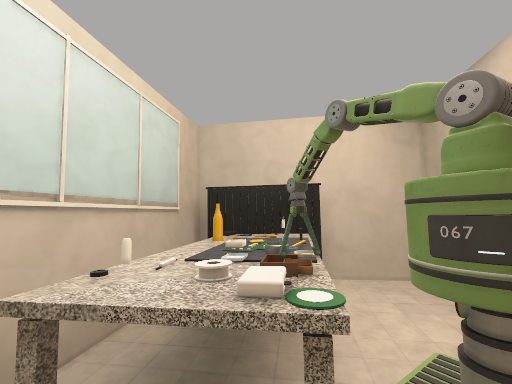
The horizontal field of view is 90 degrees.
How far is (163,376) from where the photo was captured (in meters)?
1.667

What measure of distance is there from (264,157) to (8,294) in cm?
343.3

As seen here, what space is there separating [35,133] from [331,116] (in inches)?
72.10

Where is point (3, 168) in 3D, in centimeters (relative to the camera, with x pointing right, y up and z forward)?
(-143.4, 13.3, 146.3)

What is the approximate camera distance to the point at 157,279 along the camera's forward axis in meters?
1.070

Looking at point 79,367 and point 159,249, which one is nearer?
point 79,367

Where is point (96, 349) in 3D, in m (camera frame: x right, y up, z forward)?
(-1.252, -1.236, 2.021)

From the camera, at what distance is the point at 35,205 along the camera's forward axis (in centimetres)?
162.0

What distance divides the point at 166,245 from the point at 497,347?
3.206 metres

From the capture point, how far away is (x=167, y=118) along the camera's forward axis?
3369mm

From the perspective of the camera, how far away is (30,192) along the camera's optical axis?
5.319 ft

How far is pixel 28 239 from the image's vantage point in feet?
5.249

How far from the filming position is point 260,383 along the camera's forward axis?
1.580 m

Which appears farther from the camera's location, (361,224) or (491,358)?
(361,224)

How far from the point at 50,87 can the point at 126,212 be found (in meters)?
1.200

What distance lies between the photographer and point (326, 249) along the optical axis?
4032 mm

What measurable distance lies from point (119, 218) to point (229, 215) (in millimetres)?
1743

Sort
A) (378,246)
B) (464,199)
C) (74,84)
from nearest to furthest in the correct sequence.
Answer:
(464,199) < (74,84) < (378,246)

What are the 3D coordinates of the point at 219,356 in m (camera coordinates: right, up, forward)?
(-0.268, -1.206, 1.888)

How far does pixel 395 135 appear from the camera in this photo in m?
4.001

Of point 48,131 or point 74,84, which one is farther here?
point 74,84

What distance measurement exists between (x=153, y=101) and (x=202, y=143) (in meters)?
1.474

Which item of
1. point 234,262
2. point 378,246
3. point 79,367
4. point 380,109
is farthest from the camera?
point 378,246
